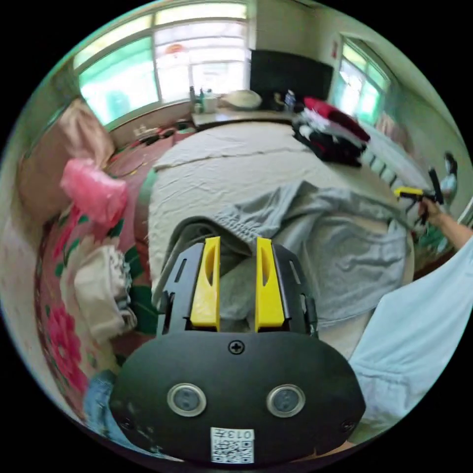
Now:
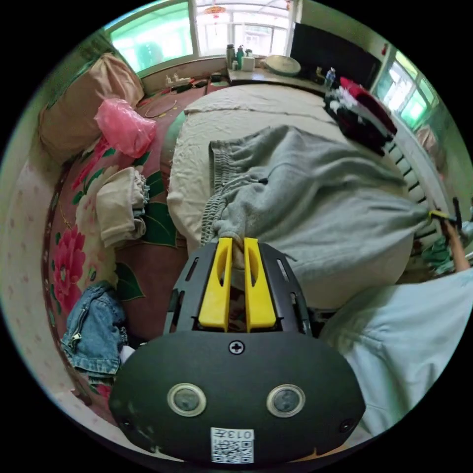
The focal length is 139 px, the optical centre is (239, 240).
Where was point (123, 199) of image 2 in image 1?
[103, 291]
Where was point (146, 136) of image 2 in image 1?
[117, 202]
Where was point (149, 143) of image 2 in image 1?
[122, 208]
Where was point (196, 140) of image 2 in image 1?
[171, 204]
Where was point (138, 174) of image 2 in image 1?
[114, 251]
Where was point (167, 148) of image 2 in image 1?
[141, 215]
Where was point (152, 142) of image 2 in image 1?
[125, 207]
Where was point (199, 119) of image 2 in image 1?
[171, 176]
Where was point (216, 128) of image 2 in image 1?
[191, 186]
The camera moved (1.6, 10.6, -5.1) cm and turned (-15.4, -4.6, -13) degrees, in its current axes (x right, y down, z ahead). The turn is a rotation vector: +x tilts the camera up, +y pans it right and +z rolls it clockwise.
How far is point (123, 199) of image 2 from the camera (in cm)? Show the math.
Match in image 1: (103, 291)
Lens distortion: too large to triangulate
Estimated depth ≈ 32.2 cm
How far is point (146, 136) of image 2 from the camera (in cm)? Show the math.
Match in image 1: (117, 202)
Lens distortion: too large to triangulate
Estimated depth ≈ 45.8 cm
